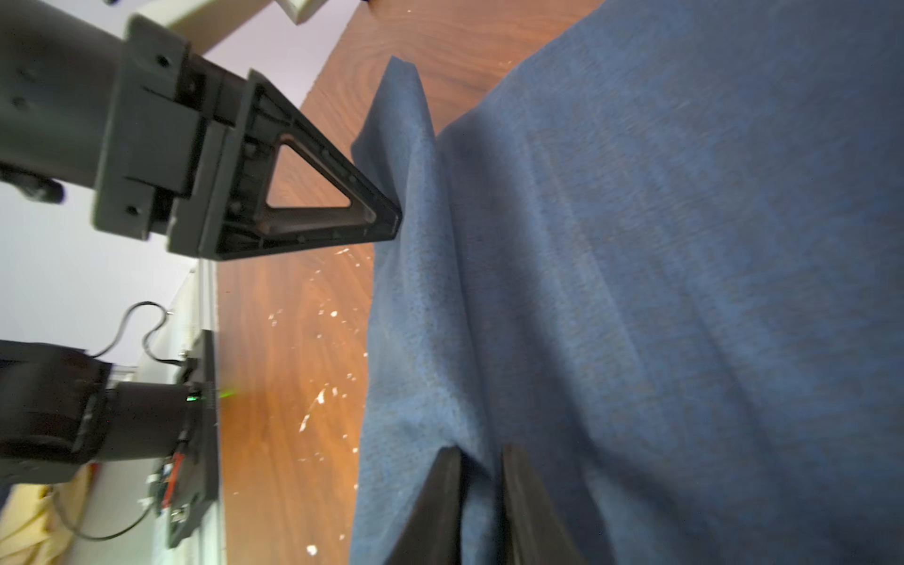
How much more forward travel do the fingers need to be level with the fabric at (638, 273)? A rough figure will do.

0.03 m or so.

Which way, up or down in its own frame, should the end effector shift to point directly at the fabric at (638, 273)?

It's up.

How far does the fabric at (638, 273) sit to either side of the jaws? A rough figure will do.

For the fabric at (638, 273): 0.06 m right.

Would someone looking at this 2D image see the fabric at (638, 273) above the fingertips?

Yes.

